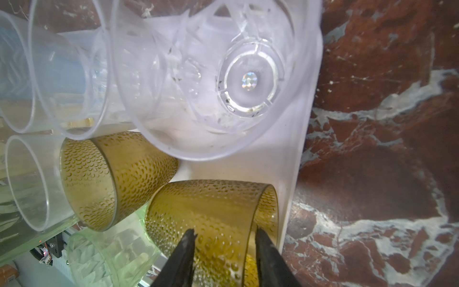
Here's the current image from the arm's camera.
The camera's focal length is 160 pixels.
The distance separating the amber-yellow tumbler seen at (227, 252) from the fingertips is 1.4 cm.
